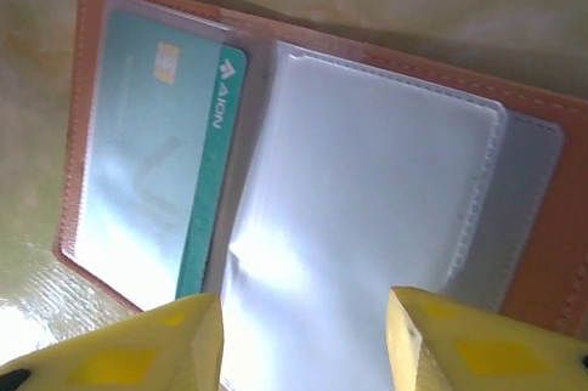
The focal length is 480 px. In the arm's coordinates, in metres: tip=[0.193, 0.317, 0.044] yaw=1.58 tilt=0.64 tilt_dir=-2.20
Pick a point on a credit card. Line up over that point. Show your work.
Credit card: pixel (147, 164)
Spot straight below the gripper: (358, 269)
Offset right in the image ~ -0.068 m
Offset up in the image ~ 0.023 m
Image right, in the arm's axes = (cos(yaw), sin(yaw)) = (cos(1.58), sin(1.58)) = (-0.009, 1.000)
Image up, in the arm's axes = (-sin(yaw), cos(yaw)) = (-1.000, -0.009)
Move = offset right * image right + offset up * image up = -0.068 * (-0.009, 1.000) + 0.023 * (-1.000, -0.009) = (-0.022, -0.068) m
Target = tip + move = (0.193, 0.317) + (-0.022, -0.068) = (0.171, 0.249) m
Length of the move = sqrt((-0.022)**2 + (-0.068)**2) = 0.071 m
Lined up already (within 0.02 m)? 0.071 >= 0.02, so no
